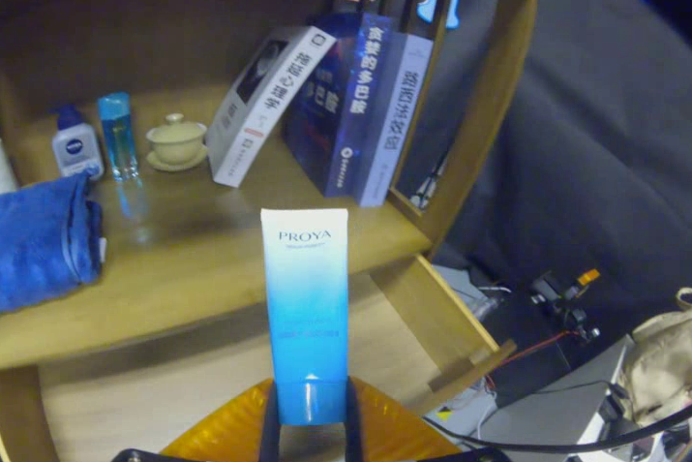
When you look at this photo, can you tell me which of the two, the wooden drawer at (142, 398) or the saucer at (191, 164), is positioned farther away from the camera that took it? The saucer is the more distant one.
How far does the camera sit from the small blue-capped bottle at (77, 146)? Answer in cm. It's about 29.4 centimeters away.
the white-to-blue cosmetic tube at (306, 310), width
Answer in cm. 3.5 centimeters, roughly.
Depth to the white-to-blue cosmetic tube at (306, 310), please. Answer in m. Depth: 0.137 meters.
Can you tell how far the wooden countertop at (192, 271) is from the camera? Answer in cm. Looks like 27.4 centimeters.
